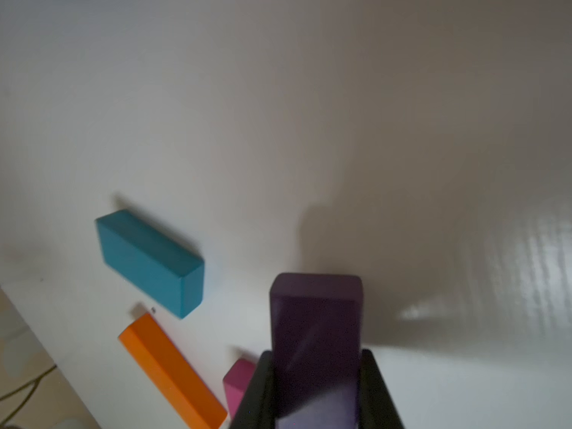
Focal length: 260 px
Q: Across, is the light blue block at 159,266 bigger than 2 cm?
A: Yes.
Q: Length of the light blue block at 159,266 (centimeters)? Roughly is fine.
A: 6
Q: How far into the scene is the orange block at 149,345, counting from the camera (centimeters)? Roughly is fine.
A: 17
